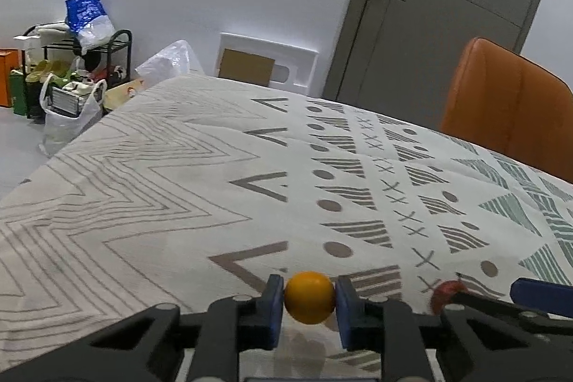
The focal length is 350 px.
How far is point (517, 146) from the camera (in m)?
0.752
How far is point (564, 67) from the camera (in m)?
1.146
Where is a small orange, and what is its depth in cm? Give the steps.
Pixel: (310, 293)
Opposite edges: (309, 271), (309, 324)
Span in the image = 324 - 271 = 53 px
Real span ≈ 2.2 cm
Distance from the camera = focal length * real span / span in the image = 350 * 2.2 / 53 = 14.5 cm
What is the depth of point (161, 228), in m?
0.200
